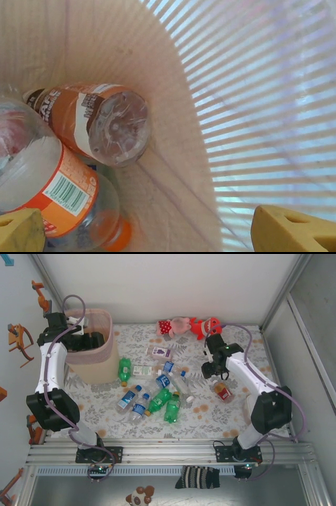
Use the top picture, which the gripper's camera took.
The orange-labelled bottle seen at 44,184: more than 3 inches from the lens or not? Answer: Yes.
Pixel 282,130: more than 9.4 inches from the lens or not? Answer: No.
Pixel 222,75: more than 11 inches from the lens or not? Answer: No.
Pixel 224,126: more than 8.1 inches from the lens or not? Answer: No.
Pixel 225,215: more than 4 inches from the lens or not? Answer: Yes.
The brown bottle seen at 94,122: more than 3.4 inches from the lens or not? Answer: Yes.
